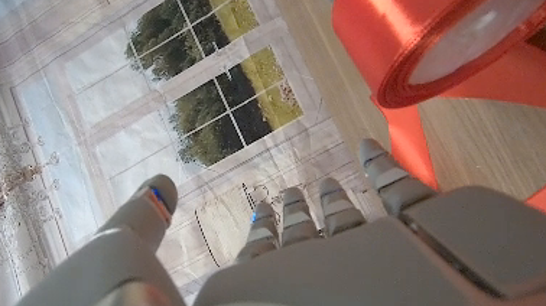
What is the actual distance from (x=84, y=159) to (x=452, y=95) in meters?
0.654

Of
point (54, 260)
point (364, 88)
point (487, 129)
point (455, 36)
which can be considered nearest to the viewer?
point (455, 36)

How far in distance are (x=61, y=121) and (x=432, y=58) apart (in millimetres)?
729

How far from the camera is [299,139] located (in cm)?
62.5

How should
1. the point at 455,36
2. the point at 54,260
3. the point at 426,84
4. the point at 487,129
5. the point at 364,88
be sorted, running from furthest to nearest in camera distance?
the point at 54,260
the point at 364,88
the point at 487,129
the point at 426,84
the point at 455,36

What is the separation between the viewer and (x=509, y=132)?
8.55 inches

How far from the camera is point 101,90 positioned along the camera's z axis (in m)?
0.650

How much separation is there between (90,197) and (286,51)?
0.485 m

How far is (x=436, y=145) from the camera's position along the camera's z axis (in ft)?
1.004

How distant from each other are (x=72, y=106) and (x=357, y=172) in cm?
60.2

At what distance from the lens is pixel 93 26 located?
67.2 centimetres

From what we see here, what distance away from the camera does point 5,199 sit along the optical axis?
2.051ft

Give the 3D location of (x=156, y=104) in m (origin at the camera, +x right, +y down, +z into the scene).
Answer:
(-0.244, -0.092, 0.642)

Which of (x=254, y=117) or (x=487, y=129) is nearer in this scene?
(x=487, y=129)

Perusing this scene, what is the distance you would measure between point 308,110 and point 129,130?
0.365 metres

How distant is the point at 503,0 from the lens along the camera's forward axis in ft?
0.433

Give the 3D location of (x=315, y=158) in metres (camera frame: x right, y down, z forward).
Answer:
(0.074, 0.009, 0.621)

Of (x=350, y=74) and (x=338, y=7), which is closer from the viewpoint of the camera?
(x=338, y=7)

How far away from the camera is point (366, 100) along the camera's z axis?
0.420 m

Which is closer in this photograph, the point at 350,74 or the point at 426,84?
the point at 426,84

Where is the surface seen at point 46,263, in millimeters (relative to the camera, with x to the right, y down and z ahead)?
(-473, 212, 601)

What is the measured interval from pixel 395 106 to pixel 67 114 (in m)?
0.704

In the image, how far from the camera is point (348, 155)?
2.032 feet
